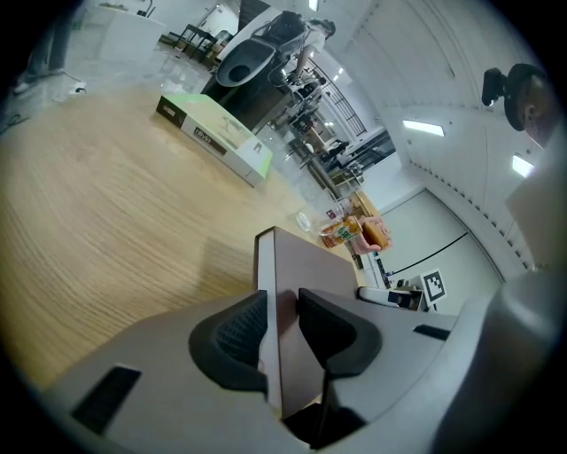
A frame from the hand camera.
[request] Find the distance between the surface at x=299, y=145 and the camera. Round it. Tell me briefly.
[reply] It's about 3.1 meters away.
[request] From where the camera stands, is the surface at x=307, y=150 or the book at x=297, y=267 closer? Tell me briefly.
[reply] The book at x=297, y=267, I think.
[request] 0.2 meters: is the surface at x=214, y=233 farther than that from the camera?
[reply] No.
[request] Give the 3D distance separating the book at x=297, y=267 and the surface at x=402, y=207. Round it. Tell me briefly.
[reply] Close to 4.7 meters.
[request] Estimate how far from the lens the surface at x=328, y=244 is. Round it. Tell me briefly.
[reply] Roughly 0.4 meters.
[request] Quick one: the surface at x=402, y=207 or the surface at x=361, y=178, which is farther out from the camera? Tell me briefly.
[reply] The surface at x=361, y=178 is farther.
